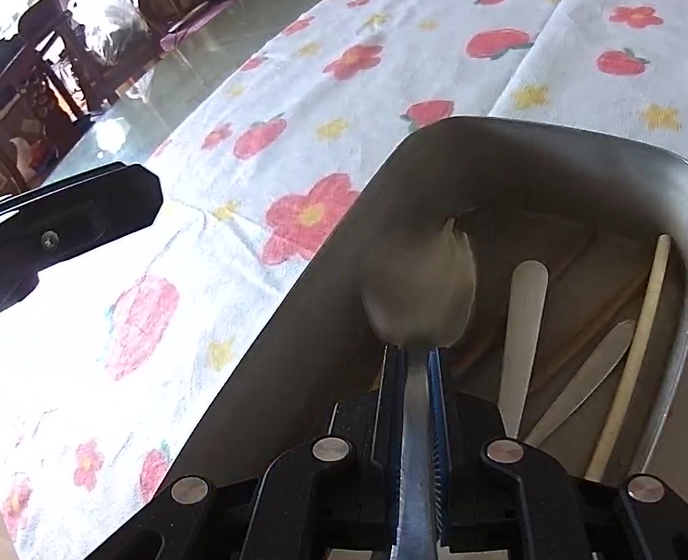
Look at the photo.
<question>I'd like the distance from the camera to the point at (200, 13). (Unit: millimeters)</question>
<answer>Maybe 1312 mm.</answer>
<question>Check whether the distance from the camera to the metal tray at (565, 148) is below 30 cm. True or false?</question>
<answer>True</answer>
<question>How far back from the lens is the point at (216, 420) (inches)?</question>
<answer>About 5.6 in.</answer>
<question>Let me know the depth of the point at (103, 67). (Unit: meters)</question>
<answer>1.402 m or so.</answer>
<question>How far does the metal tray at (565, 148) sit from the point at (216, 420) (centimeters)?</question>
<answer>Somewhere around 15.8 cm.</answer>
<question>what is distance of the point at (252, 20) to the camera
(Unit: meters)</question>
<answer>Approximately 0.605 m.</answer>
